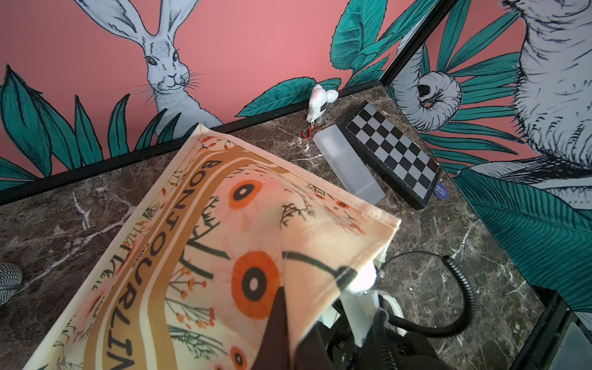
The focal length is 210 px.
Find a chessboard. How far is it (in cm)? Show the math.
Pixel: (405, 167)
Edges: (352, 118), (432, 191)
Size in the image = √((432 - 352)² + (191 - 118)²) = 108 px
Actual size ≈ 27.5 cm
Depth = focal length · actual size / size in the image = 210 · 27.5 / 108 = 53.5 cm
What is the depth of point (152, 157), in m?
0.438
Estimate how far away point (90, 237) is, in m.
0.347
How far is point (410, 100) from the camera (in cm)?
70.3
